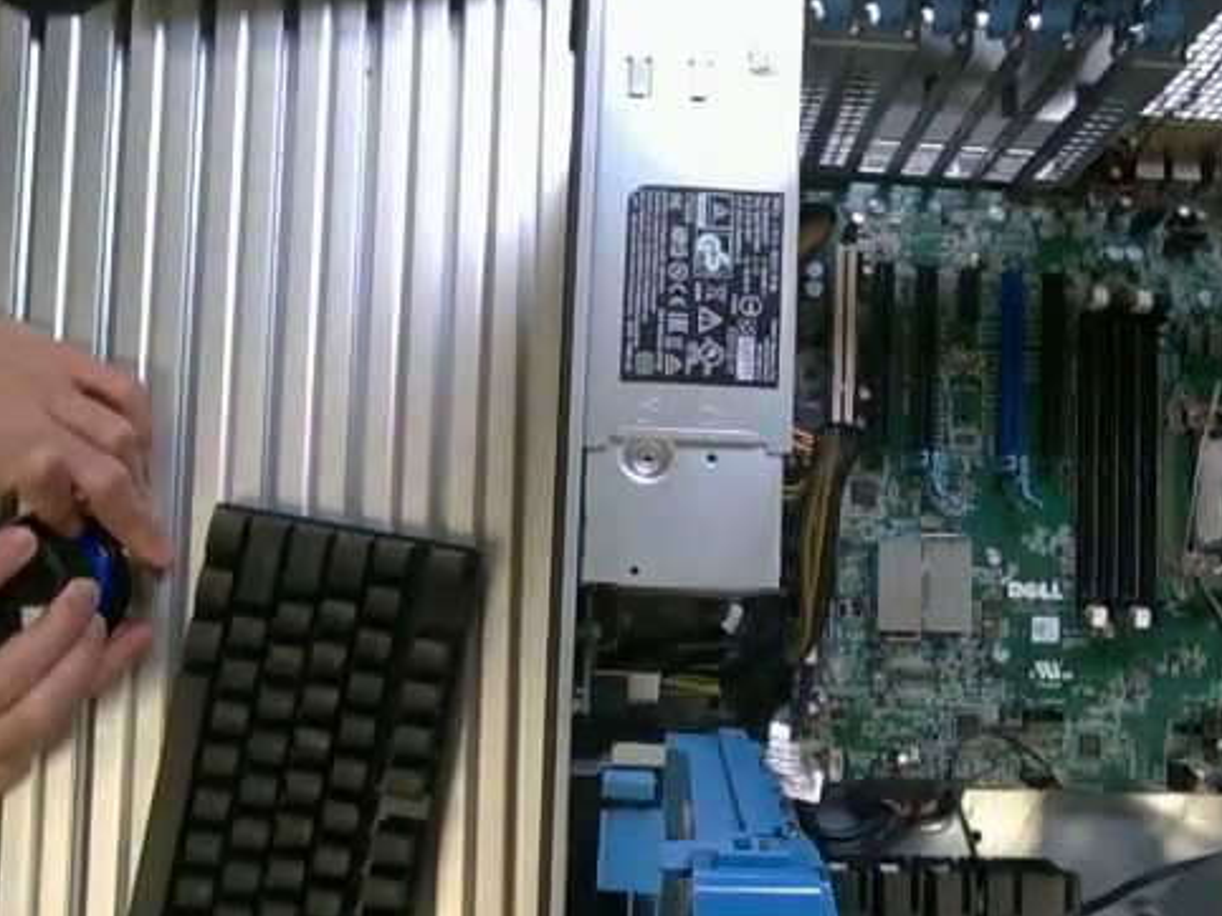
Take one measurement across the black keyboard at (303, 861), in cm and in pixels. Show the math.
Physical span ~ 11.5 cm
Opposite edges: (158, 830), (415, 885)
Span in pixels = sqrt((415 - 158)**2 + (885 - 830)**2) = 263 px
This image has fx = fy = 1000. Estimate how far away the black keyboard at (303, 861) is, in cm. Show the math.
Depth = focal length * physical span / span in pixels = 1000 * 11.5 / 263 = 43.7 cm
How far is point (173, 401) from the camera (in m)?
0.476
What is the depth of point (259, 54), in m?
0.487
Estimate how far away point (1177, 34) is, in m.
0.364
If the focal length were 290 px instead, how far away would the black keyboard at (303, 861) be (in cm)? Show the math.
Depth = focal length * physical span / span in pixels = 290 * 11.5 / 263 = 12.7 cm
